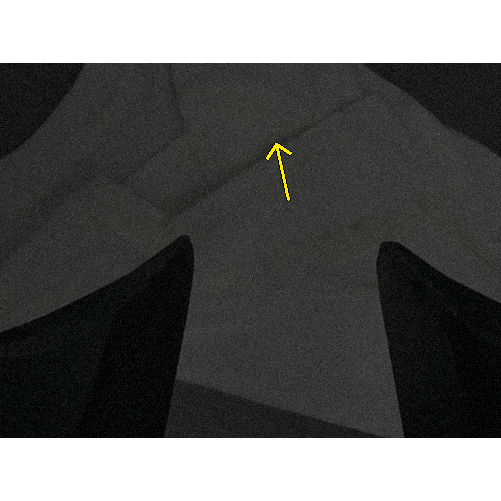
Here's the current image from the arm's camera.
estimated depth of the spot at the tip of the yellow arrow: 13 in
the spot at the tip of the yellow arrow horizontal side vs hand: Left
